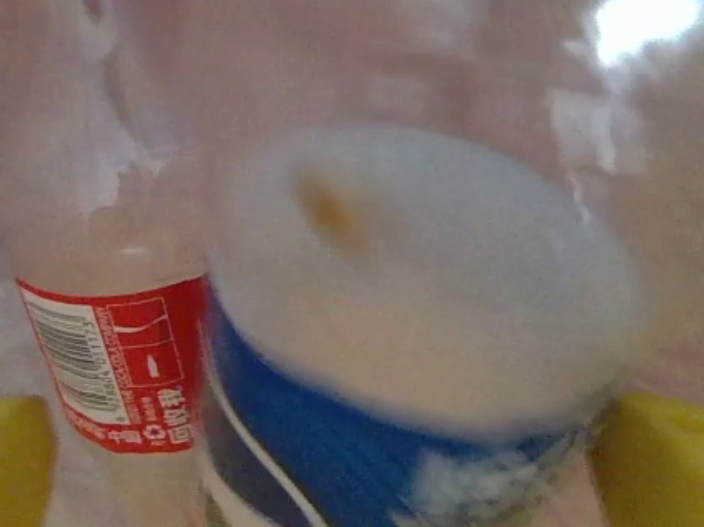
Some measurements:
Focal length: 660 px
Input: Should the blurred blue-label bottle at 410,353 go down or up in the frame in order to reach the upright red-label bottle at 94,236?
Output: up
Input: Tell me: which way should the gripper move sideways to avoid the blurred blue-label bottle at 410,353, left or right?
Output: left
Input: Which way do we move the upright red-label bottle at 94,236 to line it up with the gripper, right or left in the photo?
Output: right
Input: Tell me whether the upright red-label bottle at 94,236 has to head closer to the camera or farther from the camera to reach the blurred blue-label bottle at 410,353.
Output: closer
